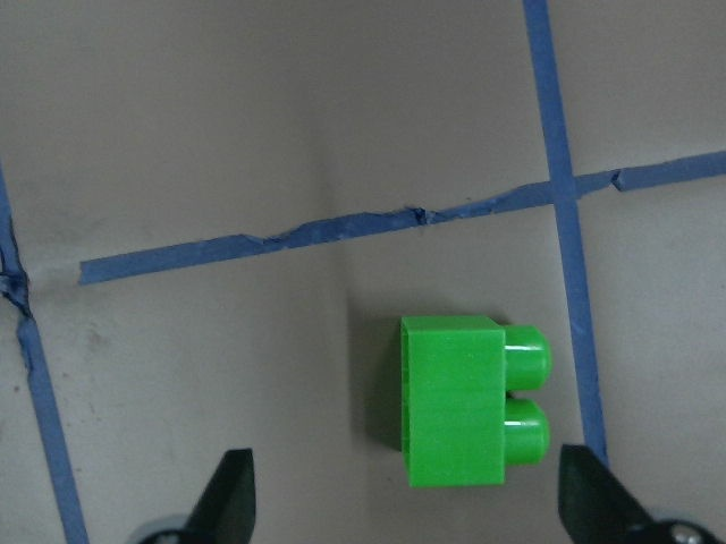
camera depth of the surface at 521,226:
9 inches.
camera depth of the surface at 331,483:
9 inches.
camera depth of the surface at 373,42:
9 inches.
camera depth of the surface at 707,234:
9 inches.
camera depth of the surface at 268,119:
9 inches.
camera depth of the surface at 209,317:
9 inches.
